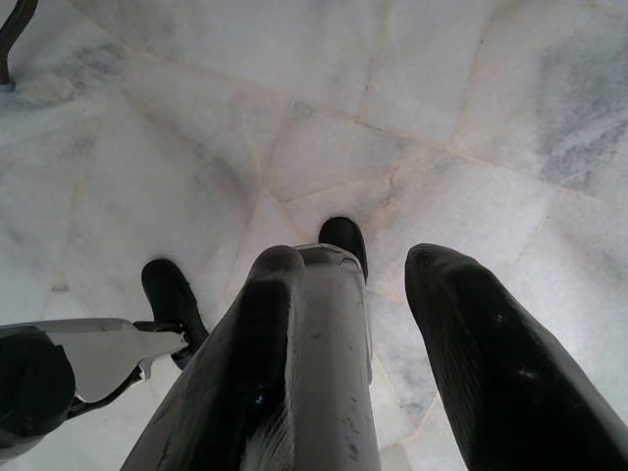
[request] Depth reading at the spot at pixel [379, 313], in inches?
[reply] 24 inches
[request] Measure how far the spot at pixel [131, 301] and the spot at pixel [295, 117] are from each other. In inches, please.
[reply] 16 inches
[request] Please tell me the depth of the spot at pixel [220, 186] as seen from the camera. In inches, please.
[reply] 26 inches
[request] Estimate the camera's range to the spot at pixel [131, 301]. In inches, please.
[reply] 27 inches
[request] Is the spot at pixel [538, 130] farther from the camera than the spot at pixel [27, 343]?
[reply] yes
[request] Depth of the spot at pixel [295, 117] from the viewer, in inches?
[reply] 25 inches
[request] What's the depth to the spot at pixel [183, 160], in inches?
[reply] 26 inches
